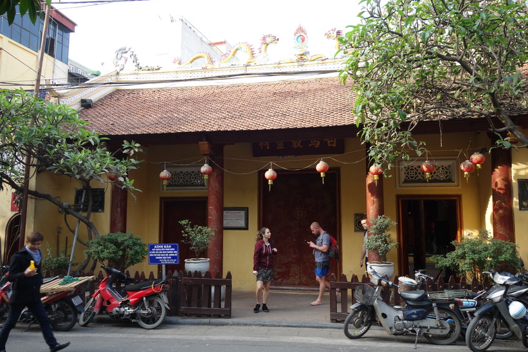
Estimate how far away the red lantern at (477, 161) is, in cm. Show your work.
Opposite edges: (471, 155), (481, 168)
Actual size ~ 30.2 cm
Apparent size = sqrt((481 - 471)**2 + (168 - 155)**2) = 16 px
Focal length ~ 440 px
Distance = focal length * actual size / apparent size = 440 * 30.2 / 16 = 830.5 cm
